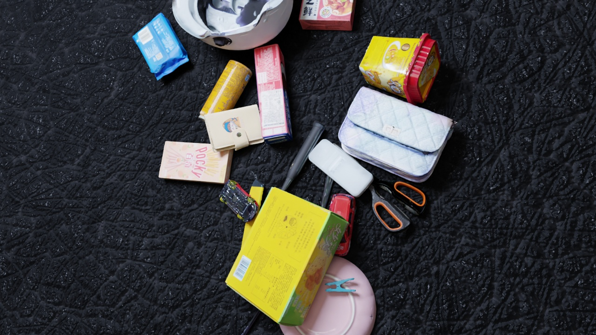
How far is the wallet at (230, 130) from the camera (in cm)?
89.9
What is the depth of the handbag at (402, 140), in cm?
81.6
